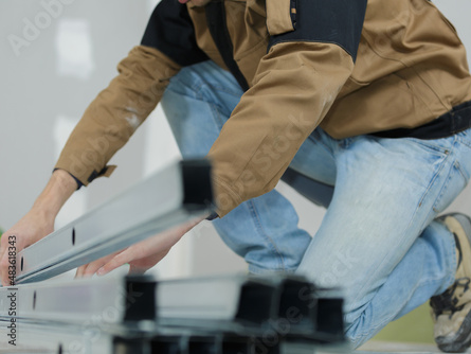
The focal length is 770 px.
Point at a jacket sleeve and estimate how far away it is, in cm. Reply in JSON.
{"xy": [276, 119], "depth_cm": 153.5}
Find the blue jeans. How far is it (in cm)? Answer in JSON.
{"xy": [357, 216], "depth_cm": 182.5}
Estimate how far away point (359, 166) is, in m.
1.902
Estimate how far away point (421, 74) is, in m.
1.875
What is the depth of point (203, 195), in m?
1.052
